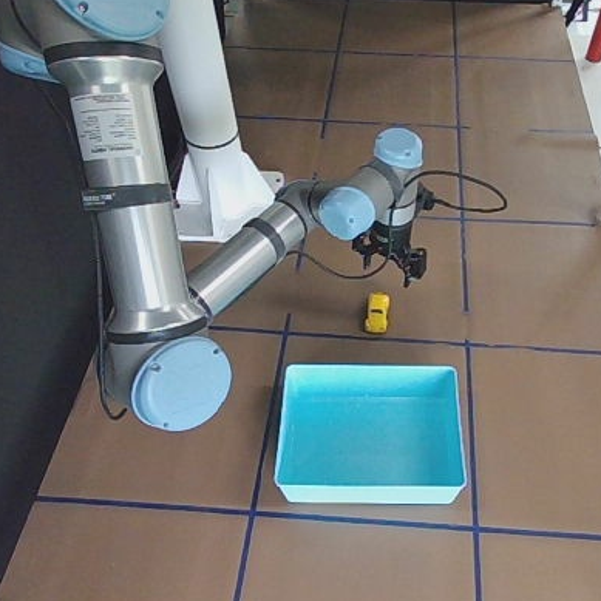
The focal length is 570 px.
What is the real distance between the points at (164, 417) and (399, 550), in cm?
51.6
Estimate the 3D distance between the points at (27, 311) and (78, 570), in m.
0.508
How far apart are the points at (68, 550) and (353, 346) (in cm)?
65.2
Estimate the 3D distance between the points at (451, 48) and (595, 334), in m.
1.241
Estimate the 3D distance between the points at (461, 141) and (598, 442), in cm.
97.8
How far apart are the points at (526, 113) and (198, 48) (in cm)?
104.8
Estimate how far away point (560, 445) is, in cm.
110.0
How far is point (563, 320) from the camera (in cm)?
127.7
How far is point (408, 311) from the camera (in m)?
1.295
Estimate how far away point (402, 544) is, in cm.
99.1
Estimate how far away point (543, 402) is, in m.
1.156
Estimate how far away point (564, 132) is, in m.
1.685
